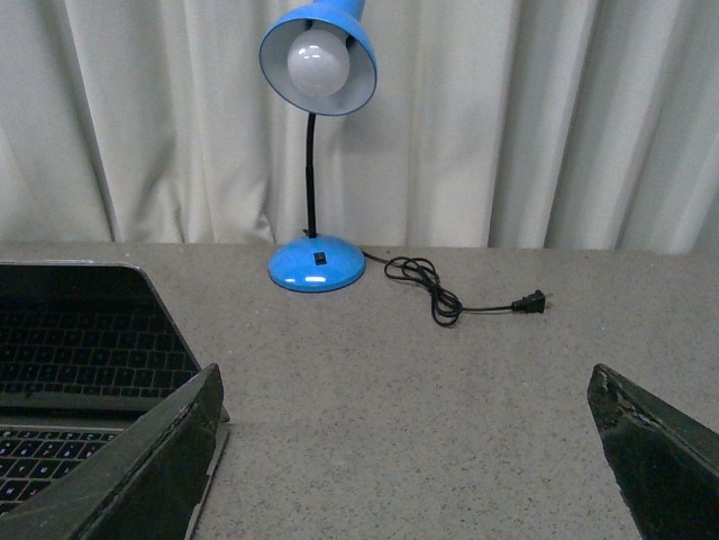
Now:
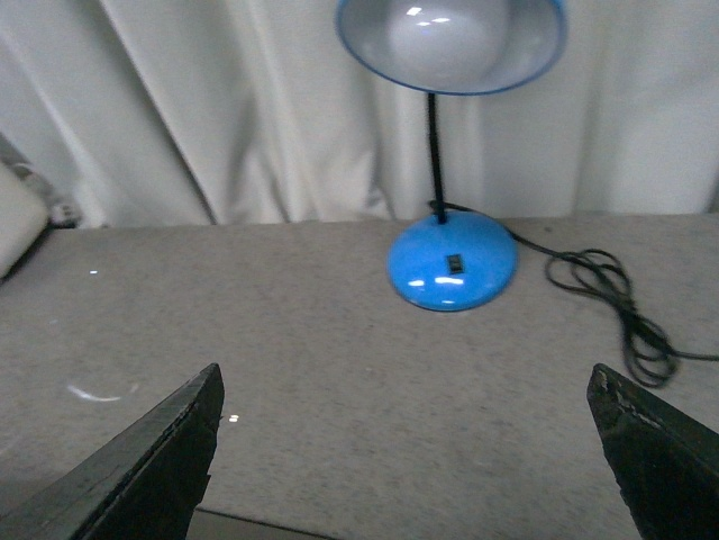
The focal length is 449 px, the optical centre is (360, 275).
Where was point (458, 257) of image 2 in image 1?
[323, 253]
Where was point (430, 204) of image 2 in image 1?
[305, 231]
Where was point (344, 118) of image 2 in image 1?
[246, 152]
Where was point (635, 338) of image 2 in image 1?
[438, 302]
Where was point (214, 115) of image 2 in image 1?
[140, 140]
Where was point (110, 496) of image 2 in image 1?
on the gripper
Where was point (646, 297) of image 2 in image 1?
[449, 285]
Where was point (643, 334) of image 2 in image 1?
[443, 299]
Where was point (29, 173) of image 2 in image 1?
out of view
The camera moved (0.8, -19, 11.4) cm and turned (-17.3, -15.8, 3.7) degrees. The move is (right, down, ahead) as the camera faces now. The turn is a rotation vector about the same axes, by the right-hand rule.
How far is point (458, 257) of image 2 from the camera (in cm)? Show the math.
In image 1: (323, 253)
Lens distortion: small
Without the rotation = (323, 253) rotated by (17.3, 15.8, -3.7) degrees = (444, 107)
Shift in y = 107 - 257 = -150 px
Pixels from centre = 107 - 275 = -168 px
Depth = (focal length * move down - pixels from centre * move ahead) / shift = (449 * (-19) - (-168) * 11.4) / (-150) = (-8531 - (-1915.2)) / (-150) = -6615.8 / (-150) = 44.1 cm
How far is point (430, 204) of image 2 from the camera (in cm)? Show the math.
In image 1: (305, 231)
Lens distortion: small
Without the rotation = (305, 231) rotated by (17.3, 15.8, -3.7) degrees = (423, 84)
Shift in y = 84 - 204 = -120 px
Pixels from centre = 84 - 275 = -191 px
Depth = (focal length * move down - pixels from centre * move ahead) / shift = (449 * (-19) - (-191) * 11.4) / (-120) = (-8531 - (-2177.4)) / (-120) = -6353.6 / (-120) = 52.9 cm
